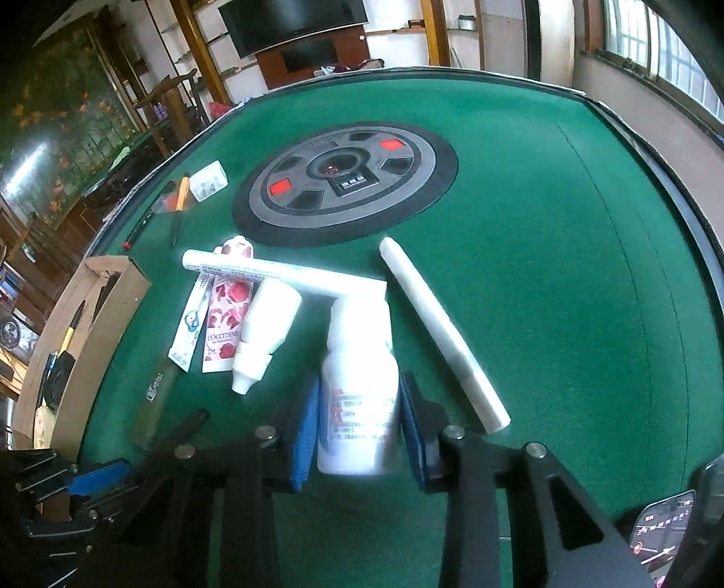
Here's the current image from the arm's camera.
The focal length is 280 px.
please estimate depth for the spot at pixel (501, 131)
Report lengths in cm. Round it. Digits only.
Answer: 24
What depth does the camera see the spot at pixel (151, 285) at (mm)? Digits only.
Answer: 215
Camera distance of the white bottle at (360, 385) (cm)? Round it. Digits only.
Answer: 10
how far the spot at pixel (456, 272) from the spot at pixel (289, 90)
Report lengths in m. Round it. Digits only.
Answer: 0.66
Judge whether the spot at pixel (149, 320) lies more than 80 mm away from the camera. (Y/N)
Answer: Y
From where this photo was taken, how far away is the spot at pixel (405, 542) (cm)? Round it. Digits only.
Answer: 9
